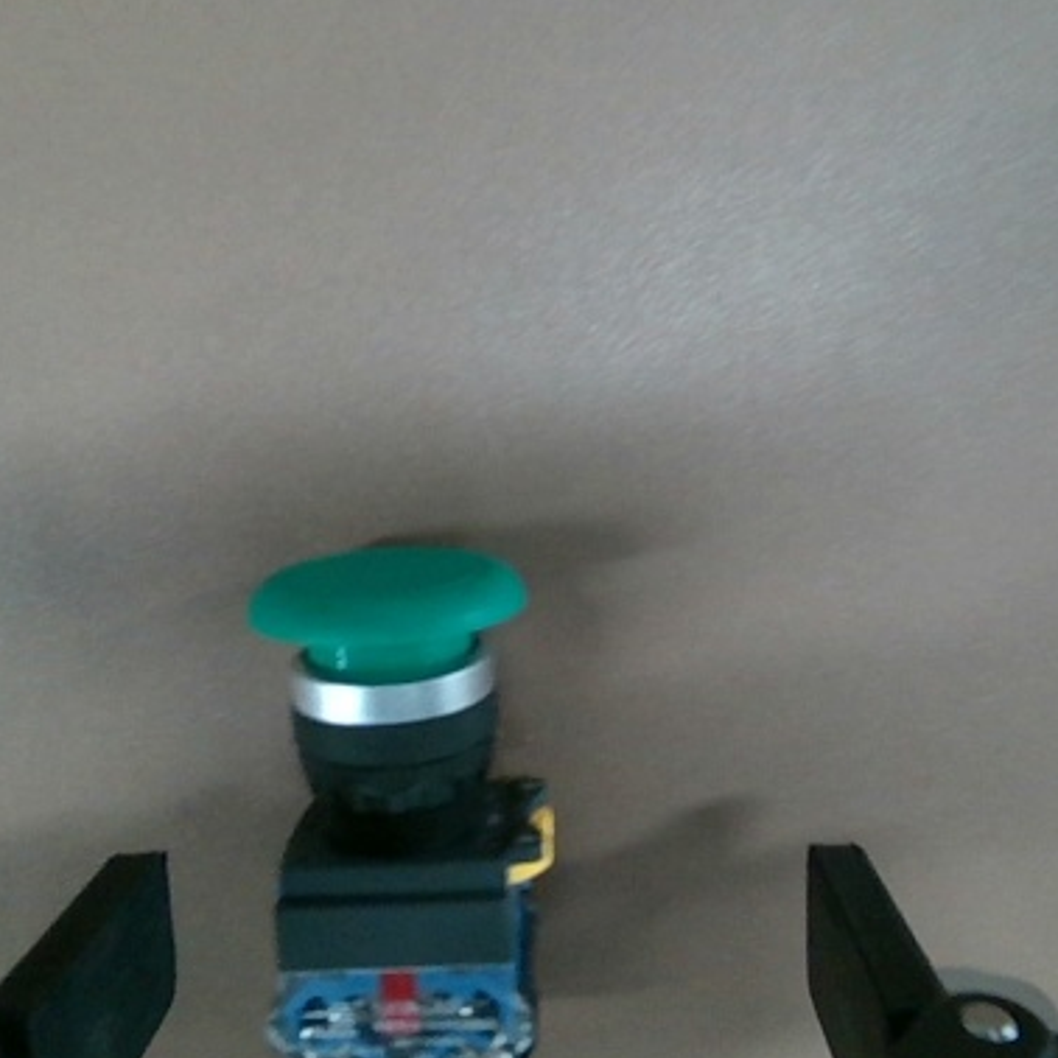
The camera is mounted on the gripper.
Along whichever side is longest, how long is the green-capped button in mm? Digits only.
37
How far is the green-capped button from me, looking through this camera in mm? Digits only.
149
